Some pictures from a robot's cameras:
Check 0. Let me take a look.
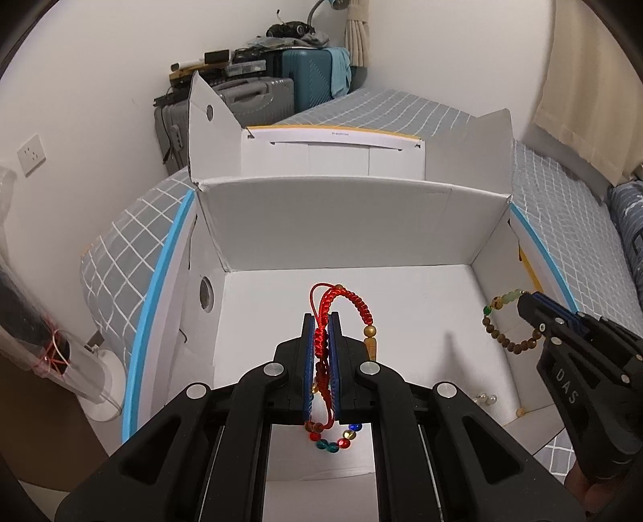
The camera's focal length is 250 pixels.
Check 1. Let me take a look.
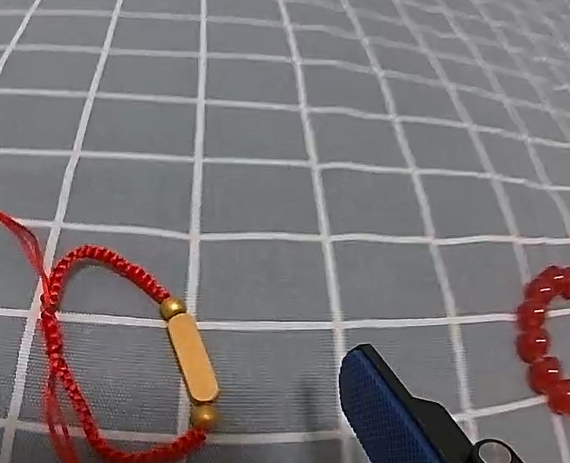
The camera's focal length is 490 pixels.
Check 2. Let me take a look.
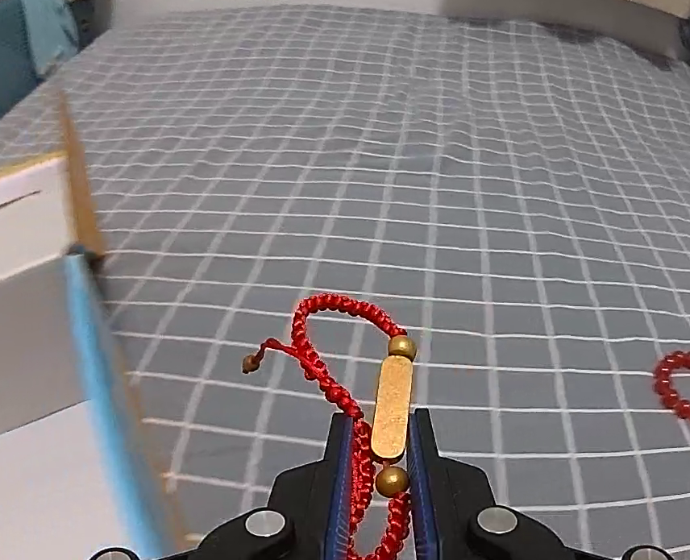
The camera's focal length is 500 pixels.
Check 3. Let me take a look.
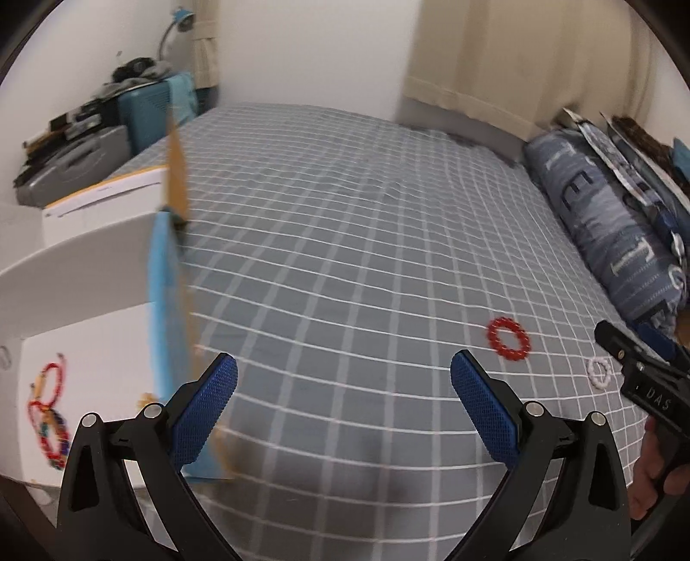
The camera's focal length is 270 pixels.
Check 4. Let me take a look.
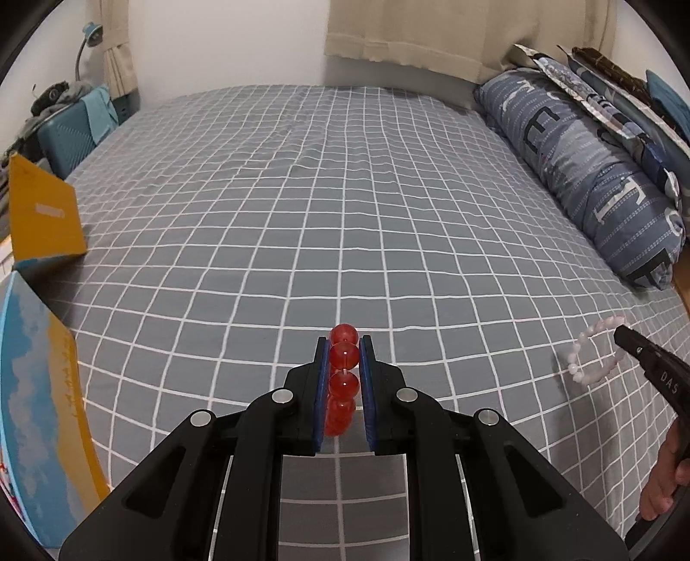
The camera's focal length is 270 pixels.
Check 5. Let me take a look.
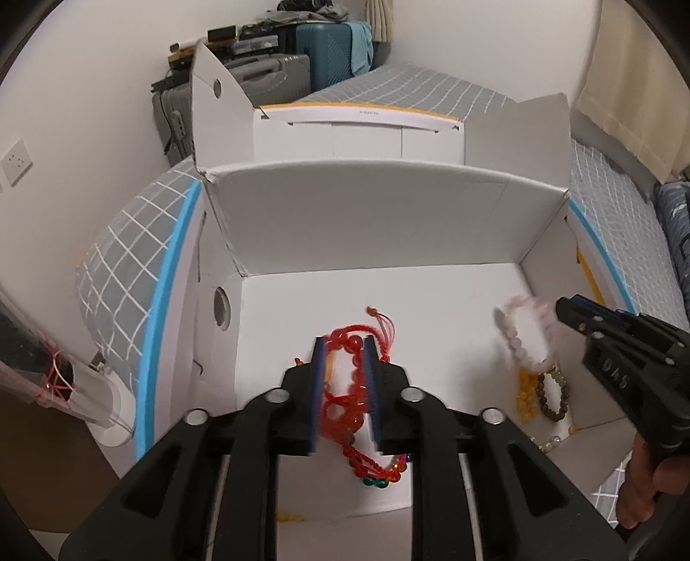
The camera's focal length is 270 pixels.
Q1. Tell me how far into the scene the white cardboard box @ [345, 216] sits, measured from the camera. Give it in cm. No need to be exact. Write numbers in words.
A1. twenty centimetres

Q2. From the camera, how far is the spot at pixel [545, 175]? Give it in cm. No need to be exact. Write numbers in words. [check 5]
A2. twenty-one centimetres

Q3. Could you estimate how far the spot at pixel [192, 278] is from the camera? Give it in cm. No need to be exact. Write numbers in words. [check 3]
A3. thirty-one centimetres

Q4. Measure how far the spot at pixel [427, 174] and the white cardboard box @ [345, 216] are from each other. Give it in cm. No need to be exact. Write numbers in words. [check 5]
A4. seven centimetres

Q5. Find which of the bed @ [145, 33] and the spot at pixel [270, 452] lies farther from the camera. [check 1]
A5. the bed @ [145, 33]

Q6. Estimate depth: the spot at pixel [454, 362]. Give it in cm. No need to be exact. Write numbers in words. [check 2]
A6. thirty-five centimetres

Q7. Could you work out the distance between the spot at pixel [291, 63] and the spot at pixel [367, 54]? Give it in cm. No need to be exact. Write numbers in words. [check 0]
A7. forty-three centimetres

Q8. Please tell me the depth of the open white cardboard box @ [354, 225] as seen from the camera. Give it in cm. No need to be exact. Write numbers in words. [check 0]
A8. twenty-four centimetres

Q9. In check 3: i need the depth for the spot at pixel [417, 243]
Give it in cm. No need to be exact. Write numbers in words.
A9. forty-five centimetres

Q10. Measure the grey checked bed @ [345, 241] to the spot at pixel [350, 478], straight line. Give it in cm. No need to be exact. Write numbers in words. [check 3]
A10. thirty-three centimetres

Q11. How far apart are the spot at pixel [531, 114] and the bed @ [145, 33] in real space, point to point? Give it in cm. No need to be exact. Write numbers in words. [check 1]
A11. twenty-five centimetres

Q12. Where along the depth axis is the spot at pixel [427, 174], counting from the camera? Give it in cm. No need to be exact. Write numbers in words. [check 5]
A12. eighteen centimetres

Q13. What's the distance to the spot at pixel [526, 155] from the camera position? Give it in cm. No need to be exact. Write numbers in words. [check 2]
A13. sixty-two centimetres

